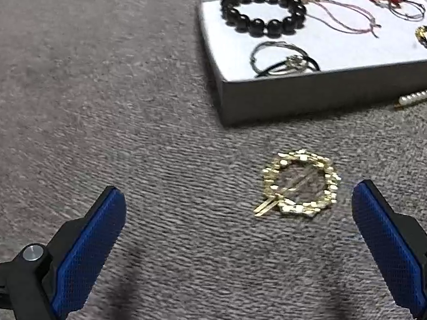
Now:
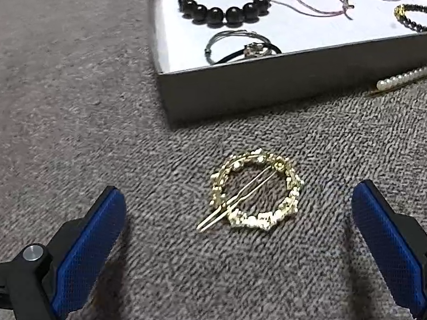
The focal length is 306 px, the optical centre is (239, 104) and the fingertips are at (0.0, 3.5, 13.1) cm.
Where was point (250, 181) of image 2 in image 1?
[295, 176]
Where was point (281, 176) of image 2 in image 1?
[320, 173]
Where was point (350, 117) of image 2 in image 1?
[377, 127]
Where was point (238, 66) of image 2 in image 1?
[288, 79]
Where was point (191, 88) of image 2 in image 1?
[247, 95]
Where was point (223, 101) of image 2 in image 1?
[271, 107]
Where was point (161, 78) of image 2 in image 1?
[225, 85]
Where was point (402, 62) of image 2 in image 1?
[421, 81]
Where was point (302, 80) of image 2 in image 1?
[337, 93]
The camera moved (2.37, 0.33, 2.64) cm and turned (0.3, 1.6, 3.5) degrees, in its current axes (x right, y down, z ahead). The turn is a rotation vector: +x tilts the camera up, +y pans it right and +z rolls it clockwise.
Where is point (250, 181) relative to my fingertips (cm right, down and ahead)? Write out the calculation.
In image 1: (295, 176)
Lens distortion: small
Without the rotation = (295, 176) rotated by (-0.3, -1.6, -3.5) degrees = (291, 174)
Disparity in x = 291 - 250 = 41 px
Pixels from centre = 291 - 239 = 52 px
Depth = (focal length * move right - pixels from centre * move ahead) / disparity = (306 * 2.37 - 52 * 2.64) / 41 = (725.22 - 137.28) / 41 = 587.94 / 41 = 14.3 cm
Right of the camera = (x - centre x) * depth / focal length = (250 - 239) * 14.3 / 306 = 0.5 cm
Down from the camera = (y - centre y) * depth / focal length = (181 - 104) * 14.3 / 306 = 3.6 cm
From the fingertips = (right, down, depth) - fingertips = (0.5, 3.6, 14.3) - (0.0, 3.5, 13.1) = (0.5, 0.1, 1.2) cm
Between the fingers? maybe
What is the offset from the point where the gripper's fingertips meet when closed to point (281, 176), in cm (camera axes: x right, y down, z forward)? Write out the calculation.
In image 1: (320, 173)
Lens distortion: too large to triangulate
Estimated depth ~ 14.0 cm
Right of the camera = (x - centre x) * depth / focal length = (281 - 239) * 14.0 / 306 = 1.9 cm
Down from the camera = (y - centre y) * depth / focal length = (176 - 104) * 14.0 / 306 = 3.3 cm
From the fingertips = (right, down, depth) - fingertips = (1.9, 3.3, 14.0) - (0.0, 3.5, 13.1) = (1.9, -0.2, 0.9) cm
Between the fingers? maybe
